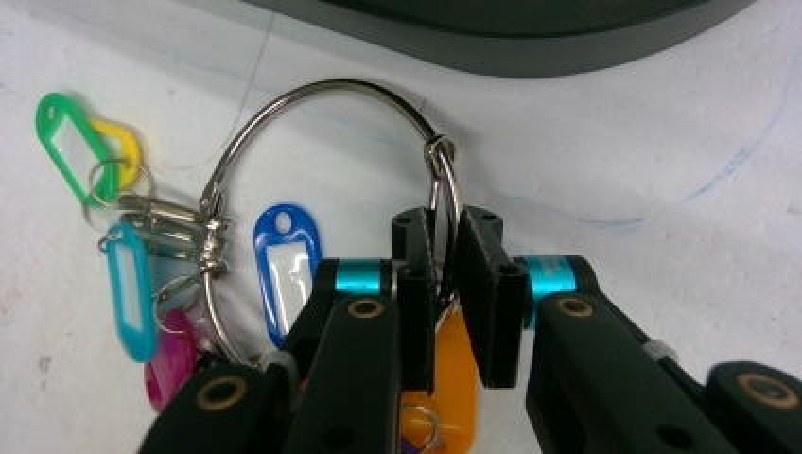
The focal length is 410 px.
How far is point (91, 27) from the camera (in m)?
0.15
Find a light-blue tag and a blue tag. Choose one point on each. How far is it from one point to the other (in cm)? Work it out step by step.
Light-blue tag: pixel (131, 284), depth ≈ 13.8 cm
Blue tag: pixel (284, 263), depth ≈ 13.1 cm
Gap across the image ≈ 5.5 cm
Depth gap = 13.8 - 13.1 = 0.7 cm
Straight-line distance = √(gap across the image² + depth gap²) = √(5.5² + 0.7²) = 5.5 cm
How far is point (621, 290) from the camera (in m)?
0.10
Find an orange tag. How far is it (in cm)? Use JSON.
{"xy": [454, 364], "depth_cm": 10.8}
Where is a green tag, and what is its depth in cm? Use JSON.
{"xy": [65, 142], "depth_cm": 15.5}
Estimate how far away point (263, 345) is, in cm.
13.6
